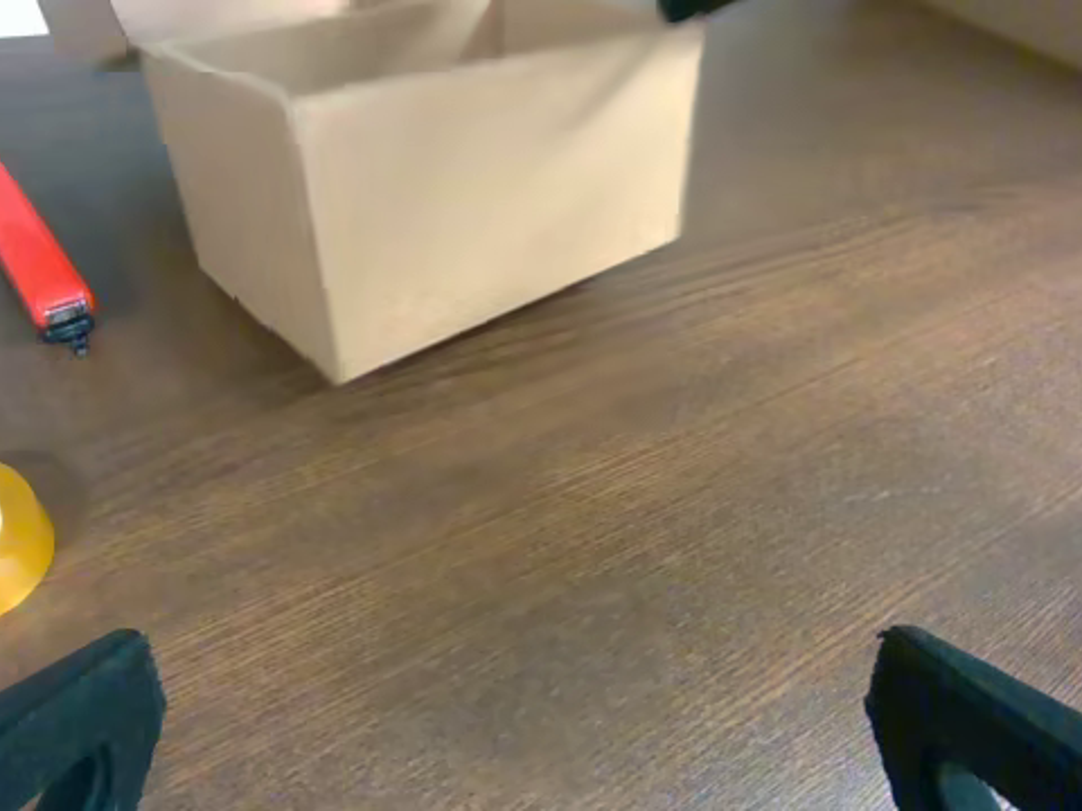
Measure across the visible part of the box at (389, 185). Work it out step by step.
Actual size ≈ 22.4 cm
Edges: (189, 219), (689, 135)
Size in the image = √((689 - 189)² + (219 - 135)²) = 507 px
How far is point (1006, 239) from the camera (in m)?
0.487
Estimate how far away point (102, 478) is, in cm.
26.2
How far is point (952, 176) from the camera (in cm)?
54.4
